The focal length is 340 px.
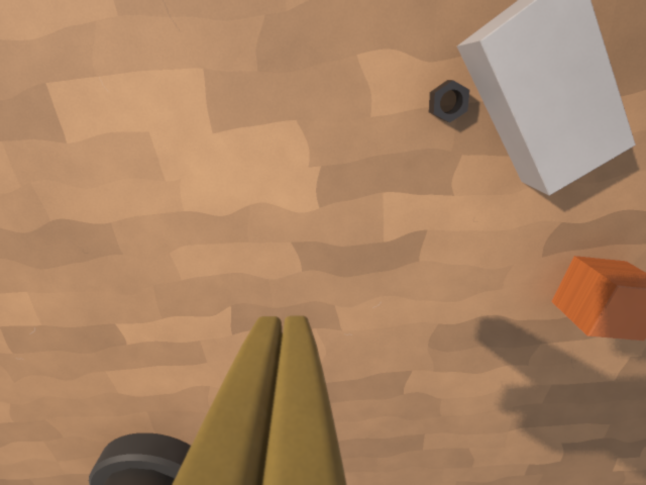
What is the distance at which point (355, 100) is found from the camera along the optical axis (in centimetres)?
16.4

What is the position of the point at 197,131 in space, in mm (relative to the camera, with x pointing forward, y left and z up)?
(170, 63, 56)

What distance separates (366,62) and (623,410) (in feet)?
1.065

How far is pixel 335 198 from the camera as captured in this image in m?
0.186

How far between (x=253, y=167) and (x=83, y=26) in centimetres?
9.4

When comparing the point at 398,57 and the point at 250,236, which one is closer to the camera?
the point at 398,57

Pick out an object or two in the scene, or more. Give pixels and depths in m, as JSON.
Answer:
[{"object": "nut", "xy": [458, 105], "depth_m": 0.161}, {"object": "block", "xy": [549, 90], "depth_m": 0.140}]

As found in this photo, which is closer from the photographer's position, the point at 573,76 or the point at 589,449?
the point at 573,76

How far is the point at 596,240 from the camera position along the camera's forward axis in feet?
0.655

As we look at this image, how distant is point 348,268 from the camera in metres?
0.206

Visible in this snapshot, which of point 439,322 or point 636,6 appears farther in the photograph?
point 439,322

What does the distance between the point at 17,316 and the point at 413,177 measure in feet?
0.862

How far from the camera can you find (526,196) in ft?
0.613

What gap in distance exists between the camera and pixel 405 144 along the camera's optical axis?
0.570 feet

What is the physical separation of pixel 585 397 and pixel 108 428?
0.373 m

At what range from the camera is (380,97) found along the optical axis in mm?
164

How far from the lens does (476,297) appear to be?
8.51 inches

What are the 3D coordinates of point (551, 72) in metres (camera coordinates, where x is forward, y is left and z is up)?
(0.137, -0.093, 0.069)
